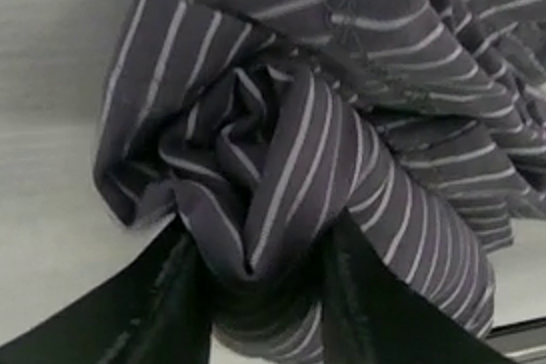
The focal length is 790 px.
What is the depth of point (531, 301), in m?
0.30
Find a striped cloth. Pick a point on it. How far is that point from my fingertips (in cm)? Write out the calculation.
Where the fingertips would meet: pixel (271, 217), depth ≈ 14.9 cm
Striped cloth: pixel (363, 79), depth ≈ 14.7 cm
Forward = object depth − fingertip depth = 14.7 − 14.9 = -0.2 cm
Right of the fingertips ≈ 1.7 cm
Down from the fingertips ≈ -2.6 cm
Total distance = √(forward² + right² + down²) = √((-0.2)² + 1.7² + (-2.6)²) = 3.1 cm
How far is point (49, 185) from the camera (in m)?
0.16
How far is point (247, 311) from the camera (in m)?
0.13
